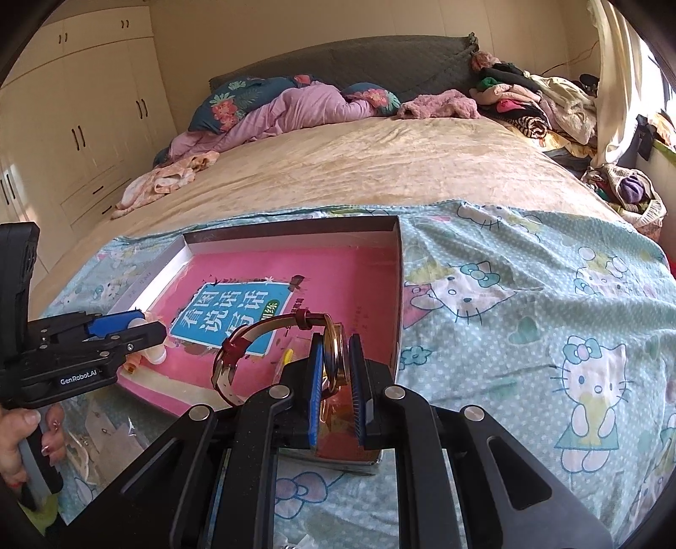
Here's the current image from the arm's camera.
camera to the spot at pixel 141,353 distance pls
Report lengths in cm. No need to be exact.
about 17 cm
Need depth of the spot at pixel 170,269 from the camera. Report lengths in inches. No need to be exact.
about 12 in
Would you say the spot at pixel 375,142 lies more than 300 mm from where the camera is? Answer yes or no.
yes
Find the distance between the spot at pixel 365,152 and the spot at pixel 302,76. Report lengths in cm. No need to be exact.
about 130 cm
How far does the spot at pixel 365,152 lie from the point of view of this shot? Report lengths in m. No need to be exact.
about 0.61 m
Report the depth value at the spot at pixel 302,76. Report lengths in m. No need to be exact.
about 1.35 m
